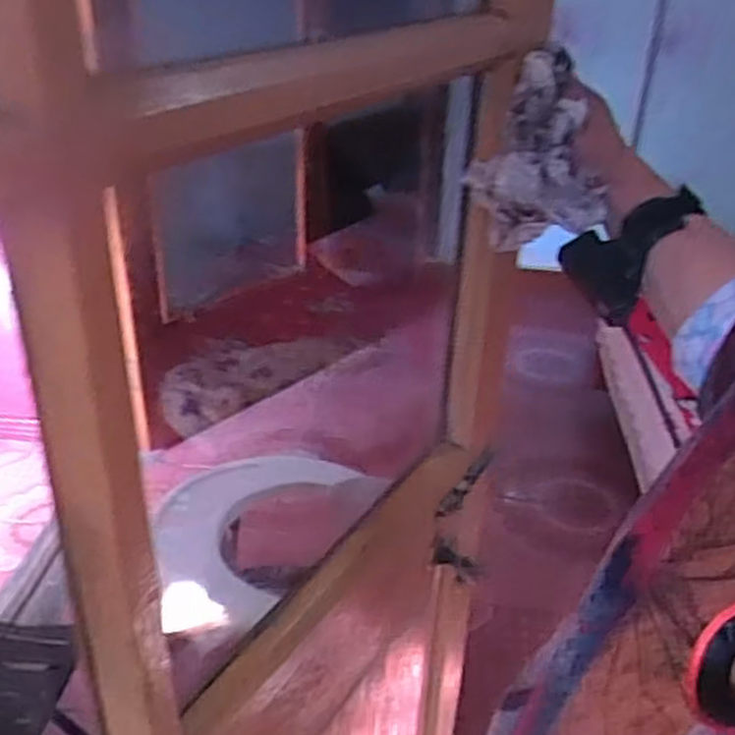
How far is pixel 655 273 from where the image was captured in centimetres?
55.2

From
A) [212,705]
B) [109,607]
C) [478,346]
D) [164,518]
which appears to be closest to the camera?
[109,607]

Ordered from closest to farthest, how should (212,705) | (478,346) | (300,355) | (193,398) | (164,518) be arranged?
(212,705)
(478,346)
(164,518)
(193,398)
(300,355)

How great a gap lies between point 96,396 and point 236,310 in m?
1.959

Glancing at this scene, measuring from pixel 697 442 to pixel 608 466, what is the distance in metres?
2.071

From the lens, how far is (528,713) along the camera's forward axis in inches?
12.06

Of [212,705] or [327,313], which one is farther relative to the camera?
[327,313]

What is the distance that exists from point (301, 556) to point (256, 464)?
63.1cm

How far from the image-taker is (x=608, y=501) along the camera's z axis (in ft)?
7.192

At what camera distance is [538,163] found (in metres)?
0.611

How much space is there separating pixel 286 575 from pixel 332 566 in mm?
1223

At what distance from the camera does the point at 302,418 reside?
209.4cm

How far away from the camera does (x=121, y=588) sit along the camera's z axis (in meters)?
0.369

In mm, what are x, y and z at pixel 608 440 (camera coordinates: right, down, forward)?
(726, 220, 2349)

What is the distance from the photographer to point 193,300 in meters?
2.162

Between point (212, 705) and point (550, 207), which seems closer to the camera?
point (212, 705)

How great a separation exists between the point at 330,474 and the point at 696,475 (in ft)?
3.854

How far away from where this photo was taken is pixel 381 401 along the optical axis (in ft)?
5.885

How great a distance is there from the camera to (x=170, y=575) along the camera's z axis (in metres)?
1.354

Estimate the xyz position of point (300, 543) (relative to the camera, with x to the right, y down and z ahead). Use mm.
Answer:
(-168, 441, 1951)

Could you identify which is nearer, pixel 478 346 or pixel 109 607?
pixel 109 607

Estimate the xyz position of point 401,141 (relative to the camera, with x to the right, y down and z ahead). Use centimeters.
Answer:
(2.7, -18.1, 62.8)

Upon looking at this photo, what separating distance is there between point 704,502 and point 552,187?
0.414 metres
